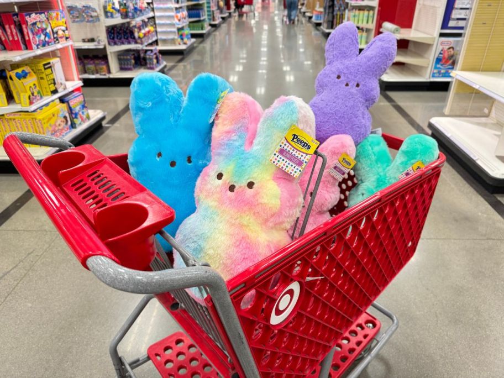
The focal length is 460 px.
What distance is pixel (414, 293) from the camera at? (Unit: centimeters) 155.2 cm
Work out how far the gray plastic cart handle grip located at (43, 140) is from the camera's viewpoint. (Unit: centimeters) 90.4 cm
Tell me: the blue plush bunny located at (172, 137) or the toy packaging box located at (47, 74), which is nearer the camera? The blue plush bunny
Give the depth of pixel (253, 273) relative to the camera. (Unit: centimeters) 72.4 cm
How far from the gray plastic cart handle grip located at (43, 140) is the rainbow tie-dye plush bunny located at (245, 187)? (Unit: centimeters) 41.0 cm
How far is the purple plush bunny located at (350, 83) from the toy packaging box located at (47, 74)? (Unit: centimeters) 180.7 cm
Okay, how far behind the rainbow tie-dye plush bunny located at (245, 187) does pixel (28, 97) sit? (Unit: centimeters) 135.0 cm
If I'm looking through this camera, how far away is the purple plush bunny located at (350, 83)? (Unit: centimeters) 131.6 cm
